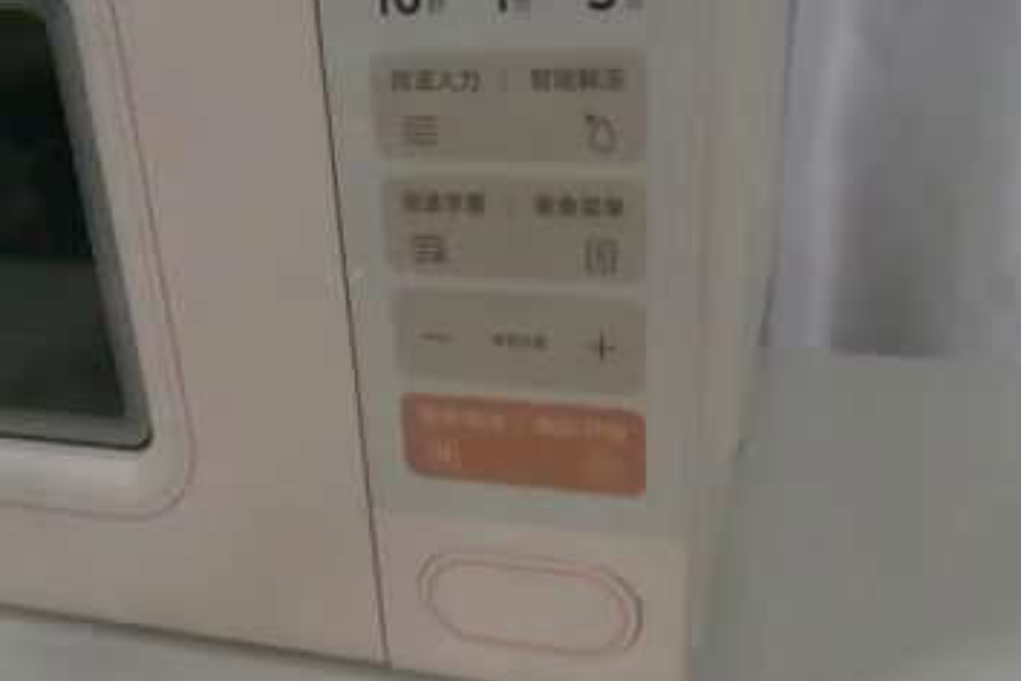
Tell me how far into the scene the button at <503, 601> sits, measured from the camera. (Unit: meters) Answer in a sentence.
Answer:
The distance from the camera to the button at <503, 601> is 0.288 m.
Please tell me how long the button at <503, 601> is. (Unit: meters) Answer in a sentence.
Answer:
The physical length of the button at <503, 601> comes to roughly 0.054 m.
